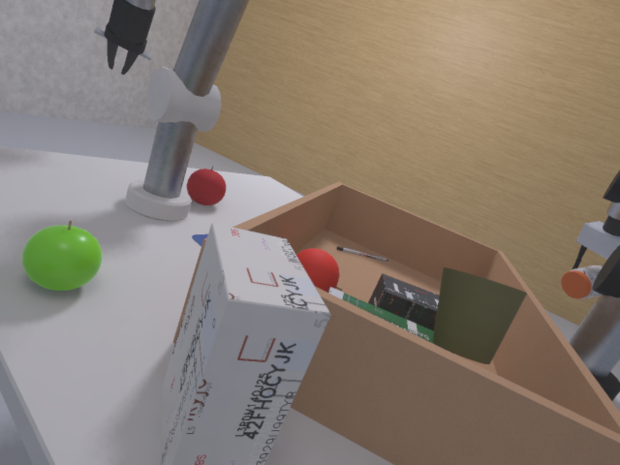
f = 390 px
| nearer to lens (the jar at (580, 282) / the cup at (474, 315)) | The cup |
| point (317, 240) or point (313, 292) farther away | Point (317, 240) |
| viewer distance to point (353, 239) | 92.7 cm |
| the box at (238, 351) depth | 21.7 cm |
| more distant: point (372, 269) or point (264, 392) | Point (372, 269) |
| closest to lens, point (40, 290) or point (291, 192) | Point (40, 290) |
